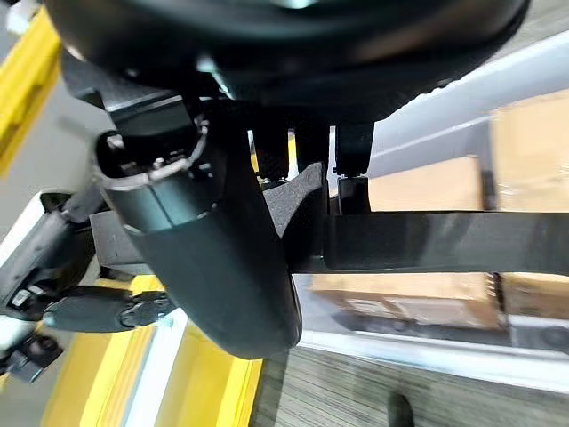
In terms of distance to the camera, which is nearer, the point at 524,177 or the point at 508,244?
the point at 508,244

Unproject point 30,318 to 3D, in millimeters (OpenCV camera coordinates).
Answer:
(-185, 70, 196)

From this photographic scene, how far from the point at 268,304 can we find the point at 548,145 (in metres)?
0.475

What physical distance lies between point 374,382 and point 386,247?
83.3 cm

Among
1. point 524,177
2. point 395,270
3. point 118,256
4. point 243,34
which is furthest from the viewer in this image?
point 524,177

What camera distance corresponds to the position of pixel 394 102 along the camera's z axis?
2.37 inches

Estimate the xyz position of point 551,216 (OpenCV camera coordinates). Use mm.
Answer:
(89, -2, 89)

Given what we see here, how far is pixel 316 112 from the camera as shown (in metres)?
0.067

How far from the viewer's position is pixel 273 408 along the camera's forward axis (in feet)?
3.041

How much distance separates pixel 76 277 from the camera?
0.210 m

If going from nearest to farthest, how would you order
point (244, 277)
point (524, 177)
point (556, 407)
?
point (244, 277) < point (524, 177) < point (556, 407)

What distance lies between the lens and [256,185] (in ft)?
0.217

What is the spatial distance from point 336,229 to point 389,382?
82.4cm

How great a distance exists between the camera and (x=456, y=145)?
459 millimetres

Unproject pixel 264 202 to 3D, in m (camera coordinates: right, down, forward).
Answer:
(-0.005, -0.005, 0.069)

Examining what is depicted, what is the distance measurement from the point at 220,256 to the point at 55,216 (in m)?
0.186

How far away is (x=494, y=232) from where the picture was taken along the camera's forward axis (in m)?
0.089

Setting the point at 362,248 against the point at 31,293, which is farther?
the point at 31,293

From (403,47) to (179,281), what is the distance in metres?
0.064

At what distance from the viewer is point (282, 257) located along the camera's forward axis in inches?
2.98

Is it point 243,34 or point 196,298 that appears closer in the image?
point 243,34

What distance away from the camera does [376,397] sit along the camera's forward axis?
745mm

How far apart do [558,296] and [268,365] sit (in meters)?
0.936
